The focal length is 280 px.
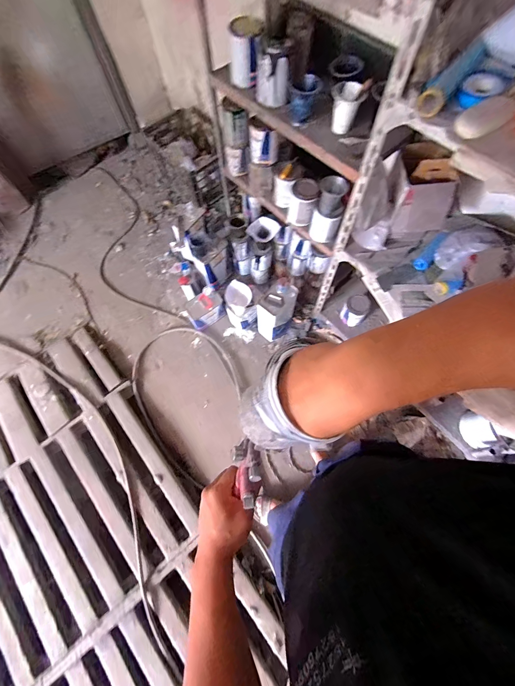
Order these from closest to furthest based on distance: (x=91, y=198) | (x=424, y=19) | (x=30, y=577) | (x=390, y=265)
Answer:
1. (x=424, y=19)
2. (x=390, y=265)
3. (x=30, y=577)
4. (x=91, y=198)

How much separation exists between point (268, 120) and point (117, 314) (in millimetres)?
1207

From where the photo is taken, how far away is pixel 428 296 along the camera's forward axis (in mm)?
885

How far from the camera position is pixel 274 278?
1615 mm

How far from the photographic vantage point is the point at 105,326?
5.154ft

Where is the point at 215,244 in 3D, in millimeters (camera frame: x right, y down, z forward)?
(-210, -493, 1426)

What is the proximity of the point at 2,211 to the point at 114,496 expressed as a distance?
5.996 ft

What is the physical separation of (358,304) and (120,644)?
1.632 m

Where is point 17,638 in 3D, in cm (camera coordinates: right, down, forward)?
(-92.6, 114.2, 110.0)

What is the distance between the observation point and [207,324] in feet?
4.623

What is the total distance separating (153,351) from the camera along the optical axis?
151.1 centimetres

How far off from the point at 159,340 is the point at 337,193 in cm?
109.4

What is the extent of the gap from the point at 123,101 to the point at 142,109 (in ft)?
0.388

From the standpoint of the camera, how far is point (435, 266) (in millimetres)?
889

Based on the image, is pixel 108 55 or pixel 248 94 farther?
pixel 108 55

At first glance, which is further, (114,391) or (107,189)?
(107,189)

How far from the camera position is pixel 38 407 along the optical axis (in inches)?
54.99

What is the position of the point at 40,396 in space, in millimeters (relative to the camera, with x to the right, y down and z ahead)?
(-1080, 268, 1416)

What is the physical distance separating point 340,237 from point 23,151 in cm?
230.5

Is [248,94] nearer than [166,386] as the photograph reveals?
Yes

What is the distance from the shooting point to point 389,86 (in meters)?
0.537

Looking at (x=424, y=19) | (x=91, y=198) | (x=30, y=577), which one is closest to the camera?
(x=424, y=19)

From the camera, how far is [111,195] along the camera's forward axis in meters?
1.891
